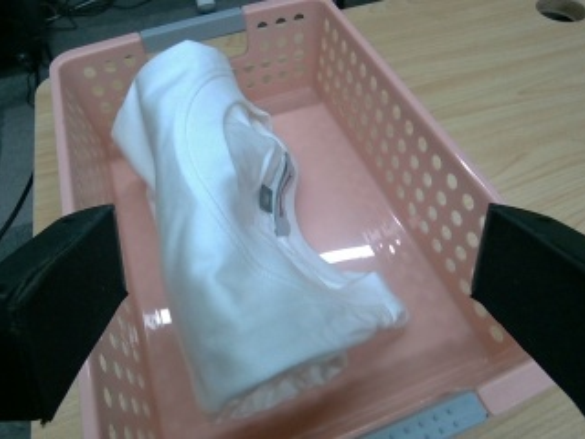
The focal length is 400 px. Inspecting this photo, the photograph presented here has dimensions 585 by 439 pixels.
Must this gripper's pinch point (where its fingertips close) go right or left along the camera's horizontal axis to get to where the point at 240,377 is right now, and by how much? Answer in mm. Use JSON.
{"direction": "left", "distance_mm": 22}

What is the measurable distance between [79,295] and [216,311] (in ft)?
0.29

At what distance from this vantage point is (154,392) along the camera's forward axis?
0.745ft

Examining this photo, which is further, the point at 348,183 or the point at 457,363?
the point at 348,183

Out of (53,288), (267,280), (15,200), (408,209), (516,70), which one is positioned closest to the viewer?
(53,288)

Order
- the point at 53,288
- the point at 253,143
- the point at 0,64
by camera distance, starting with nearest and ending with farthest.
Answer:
the point at 53,288 → the point at 253,143 → the point at 0,64

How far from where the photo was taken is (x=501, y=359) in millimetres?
224

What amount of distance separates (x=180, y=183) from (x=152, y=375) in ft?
0.40

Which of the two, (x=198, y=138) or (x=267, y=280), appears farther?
(x=198, y=138)

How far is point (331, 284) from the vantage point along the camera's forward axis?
0.24m

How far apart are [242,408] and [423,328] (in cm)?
12.0

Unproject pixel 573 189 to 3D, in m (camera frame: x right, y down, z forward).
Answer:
(0.210, -0.023, 0.311)

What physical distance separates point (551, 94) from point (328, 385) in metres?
0.33

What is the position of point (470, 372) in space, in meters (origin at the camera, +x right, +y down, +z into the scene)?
(0.102, 0.088, 0.233)

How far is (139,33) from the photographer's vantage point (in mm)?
282

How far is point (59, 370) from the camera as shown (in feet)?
0.22

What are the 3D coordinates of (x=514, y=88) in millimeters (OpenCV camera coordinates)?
(201, -119, 372)

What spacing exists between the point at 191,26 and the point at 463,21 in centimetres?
30.1

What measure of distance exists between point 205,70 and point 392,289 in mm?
183

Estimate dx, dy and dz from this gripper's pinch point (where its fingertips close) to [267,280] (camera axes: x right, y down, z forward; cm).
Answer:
(-1.4, 2.0, 6.6)

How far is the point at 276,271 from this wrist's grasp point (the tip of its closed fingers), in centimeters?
7.7

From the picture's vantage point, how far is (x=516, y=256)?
8.5cm

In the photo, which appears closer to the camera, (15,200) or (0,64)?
(15,200)

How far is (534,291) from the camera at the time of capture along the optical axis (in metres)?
0.08

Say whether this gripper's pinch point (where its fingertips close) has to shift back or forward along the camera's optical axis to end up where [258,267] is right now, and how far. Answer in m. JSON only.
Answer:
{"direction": "forward", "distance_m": 0.069}

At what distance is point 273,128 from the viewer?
1.122ft

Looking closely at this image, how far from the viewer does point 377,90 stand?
0.881ft
